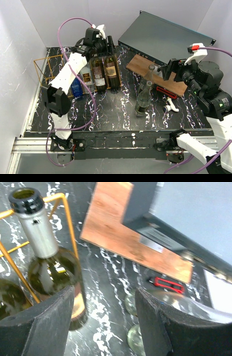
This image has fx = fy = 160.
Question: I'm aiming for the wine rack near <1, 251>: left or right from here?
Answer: Left.

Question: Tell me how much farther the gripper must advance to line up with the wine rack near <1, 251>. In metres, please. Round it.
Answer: 0.04 m.

